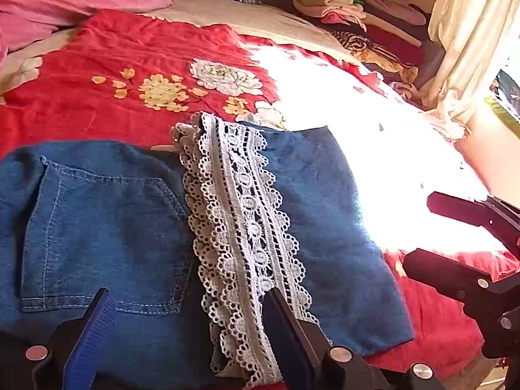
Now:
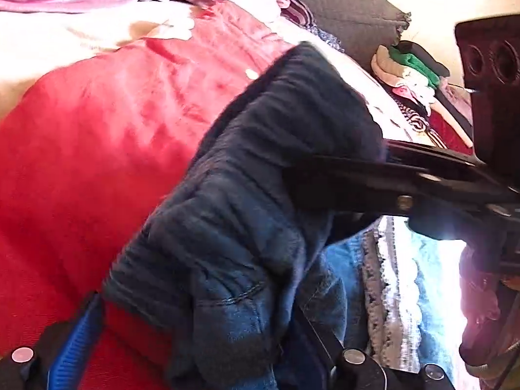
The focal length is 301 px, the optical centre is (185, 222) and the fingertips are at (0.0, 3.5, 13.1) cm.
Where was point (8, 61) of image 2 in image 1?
out of view
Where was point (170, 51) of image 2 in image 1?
[21, 96]
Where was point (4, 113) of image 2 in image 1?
out of view
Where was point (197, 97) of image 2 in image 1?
[40, 128]
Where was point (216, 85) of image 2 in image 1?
[60, 107]
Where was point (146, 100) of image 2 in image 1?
out of view
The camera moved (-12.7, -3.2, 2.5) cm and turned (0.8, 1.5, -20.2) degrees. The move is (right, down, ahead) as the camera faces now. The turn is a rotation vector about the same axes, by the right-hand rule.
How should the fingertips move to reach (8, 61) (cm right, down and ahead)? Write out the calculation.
Same point in image 1: out of view, so can't triangulate
Depth ≈ 18.8 cm
Right of the camera ≈ -14.5 cm
Down from the camera ≈ -13.1 cm
From the fingertips = (right, down, depth) − fingertips = (-14.5, -13.1, 18.8) − (0.0, 3.5, 13.1) = (-14.5, -16.6, 5.7) cm
Between the fingers? no
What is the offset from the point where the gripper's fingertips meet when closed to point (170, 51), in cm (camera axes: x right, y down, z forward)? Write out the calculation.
Same point in image 1: (21, 96)
Lens distortion: too large to triangulate
Depth ≈ 27.6 cm
Right of the camera ≈ -1.6 cm
Down from the camera ≈ -17.7 cm
From the fingertips = (right, down, depth) − fingertips = (-1.6, -17.7, 27.6) − (0.0, 3.5, 13.1) = (-1.6, -21.2, 14.5) cm
Between the fingers? no
